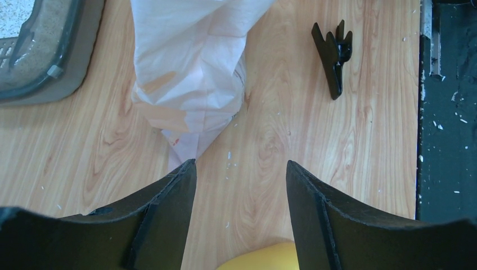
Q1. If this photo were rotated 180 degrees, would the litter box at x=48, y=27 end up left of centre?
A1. No.

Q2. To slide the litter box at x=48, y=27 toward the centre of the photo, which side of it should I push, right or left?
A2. Left.

